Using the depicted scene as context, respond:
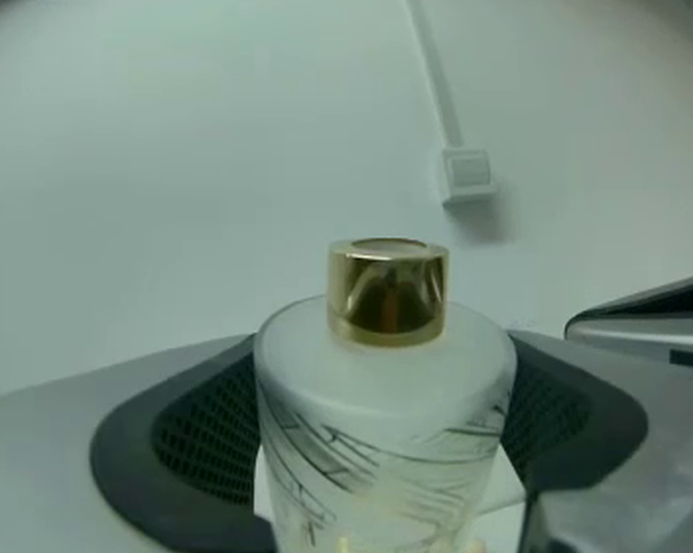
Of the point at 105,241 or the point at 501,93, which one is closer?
the point at 105,241

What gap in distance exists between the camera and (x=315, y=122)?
1.499 ft

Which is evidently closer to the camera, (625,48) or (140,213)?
(140,213)

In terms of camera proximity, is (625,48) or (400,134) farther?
(625,48)

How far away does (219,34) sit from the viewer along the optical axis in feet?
1.492

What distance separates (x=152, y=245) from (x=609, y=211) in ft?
2.840

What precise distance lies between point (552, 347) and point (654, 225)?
0.791 metres

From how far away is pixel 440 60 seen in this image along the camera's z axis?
474mm

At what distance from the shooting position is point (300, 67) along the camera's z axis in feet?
1.508

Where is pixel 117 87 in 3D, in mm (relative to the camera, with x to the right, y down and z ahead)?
(-478, -339, 441)

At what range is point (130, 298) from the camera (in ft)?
1.430

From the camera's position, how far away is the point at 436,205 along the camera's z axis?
46.1 cm

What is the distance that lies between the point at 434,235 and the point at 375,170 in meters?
0.144

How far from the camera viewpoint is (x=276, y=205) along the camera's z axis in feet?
1.478

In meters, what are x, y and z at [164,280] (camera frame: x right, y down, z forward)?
(-0.280, 0.018, 0.439)

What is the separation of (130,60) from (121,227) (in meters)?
0.365

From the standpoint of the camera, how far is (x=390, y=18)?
1.552 feet

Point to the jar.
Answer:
(386, 445)
